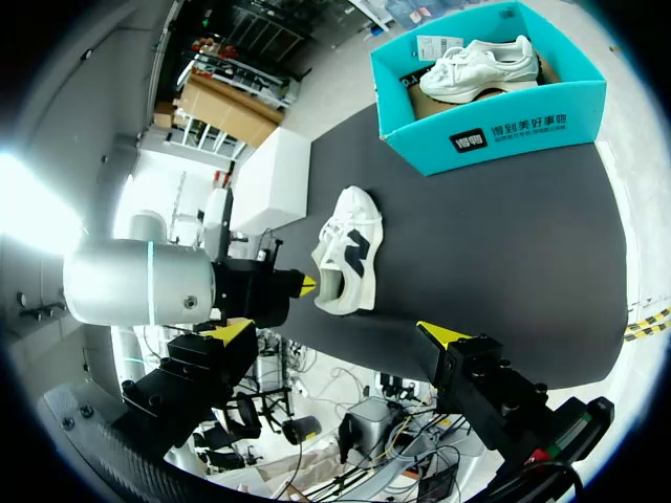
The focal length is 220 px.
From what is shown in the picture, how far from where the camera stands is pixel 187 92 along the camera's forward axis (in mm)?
2107

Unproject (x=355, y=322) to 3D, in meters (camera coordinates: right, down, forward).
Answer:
(0.044, 0.175, 0.499)

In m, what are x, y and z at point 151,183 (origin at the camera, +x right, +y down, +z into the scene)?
(-3.910, -1.341, 3.317)

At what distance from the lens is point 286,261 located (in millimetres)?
758

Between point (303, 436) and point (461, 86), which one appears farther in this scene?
point (303, 436)

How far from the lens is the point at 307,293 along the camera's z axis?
645 mm

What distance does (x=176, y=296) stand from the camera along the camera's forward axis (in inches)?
7.10

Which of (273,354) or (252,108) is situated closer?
(273,354)

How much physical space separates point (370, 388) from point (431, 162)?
124.7 centimetres

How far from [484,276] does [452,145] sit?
0.222 metres

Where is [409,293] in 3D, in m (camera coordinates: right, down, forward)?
(0.141, 0.091, 0.413)

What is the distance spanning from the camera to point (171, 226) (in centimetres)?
315.9

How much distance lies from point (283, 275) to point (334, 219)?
197mm

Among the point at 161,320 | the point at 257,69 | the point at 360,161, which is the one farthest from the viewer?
the point at 257,69

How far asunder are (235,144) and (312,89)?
2798 millimetres

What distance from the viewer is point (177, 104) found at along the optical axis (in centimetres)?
269.2

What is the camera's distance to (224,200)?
1.677 meters

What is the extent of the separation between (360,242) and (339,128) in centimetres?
43.0

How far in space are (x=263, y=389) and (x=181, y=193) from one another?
13.819 feet

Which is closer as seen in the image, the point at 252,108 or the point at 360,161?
the point at 360,161

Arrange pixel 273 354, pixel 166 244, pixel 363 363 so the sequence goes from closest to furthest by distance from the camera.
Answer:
pixel 166 244, pixel 363 363, pixel 273 354

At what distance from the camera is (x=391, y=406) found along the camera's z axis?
94.4 centimetres

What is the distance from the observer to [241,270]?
0.855 feet
